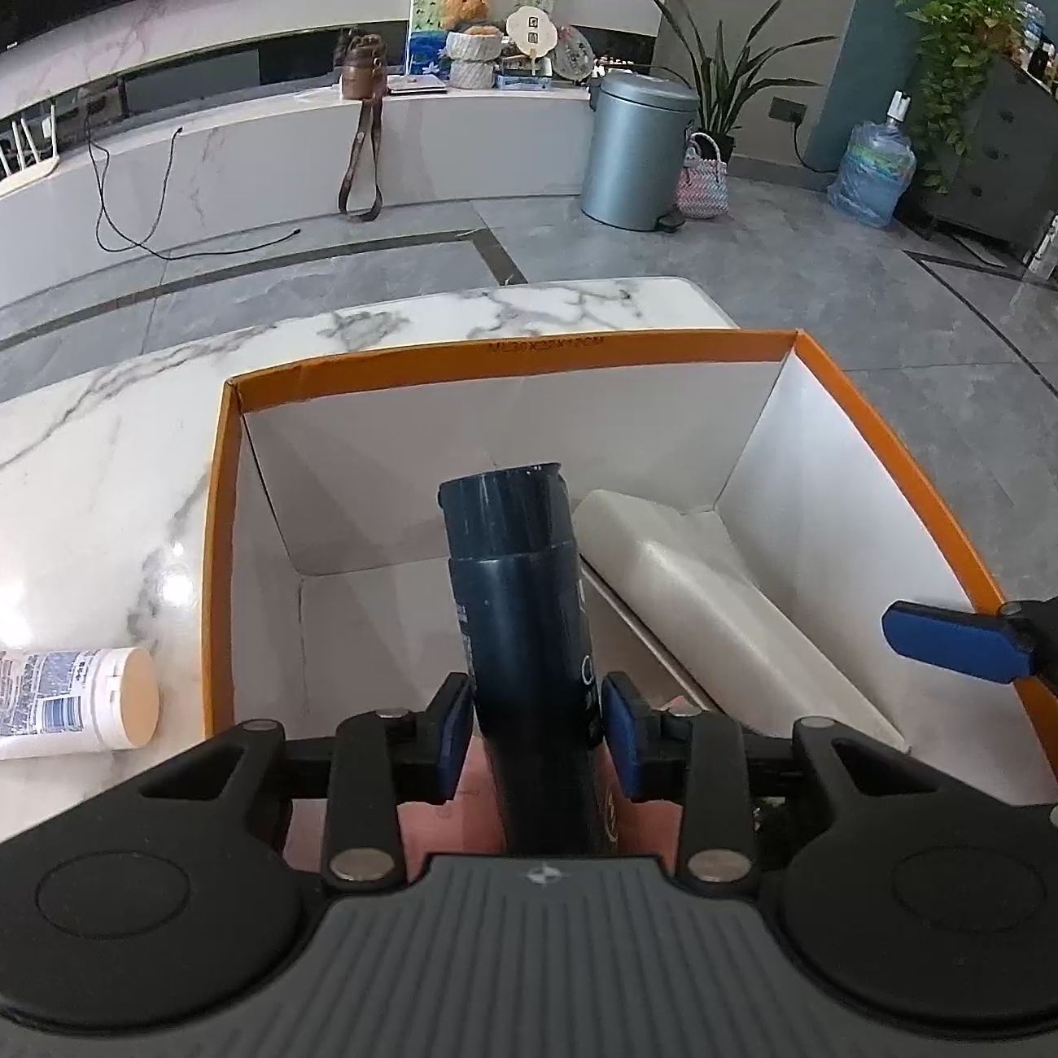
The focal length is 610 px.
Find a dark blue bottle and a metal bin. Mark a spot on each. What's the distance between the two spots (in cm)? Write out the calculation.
Dark blue bottle: pixel (525, 595), depth ≈ 12.5 cm
Metal bin: pixel (639, 155), depth ≈ 126.2 cm
Offset across the image ≈ 99.0 cm
Depth offset = 126.2 - 12.5 = 113.7 cm
Total distance = √(offset across the image² + depth offset²) = √(99.0² + 113.7²) = 150.8 cm
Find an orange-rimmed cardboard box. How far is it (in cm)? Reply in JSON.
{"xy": [509, 359], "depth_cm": 19.5}
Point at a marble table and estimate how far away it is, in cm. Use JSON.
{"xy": [53, 505], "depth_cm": 26.2}
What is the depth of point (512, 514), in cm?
12.4
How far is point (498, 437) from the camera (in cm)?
22.0
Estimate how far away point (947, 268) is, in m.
1.810
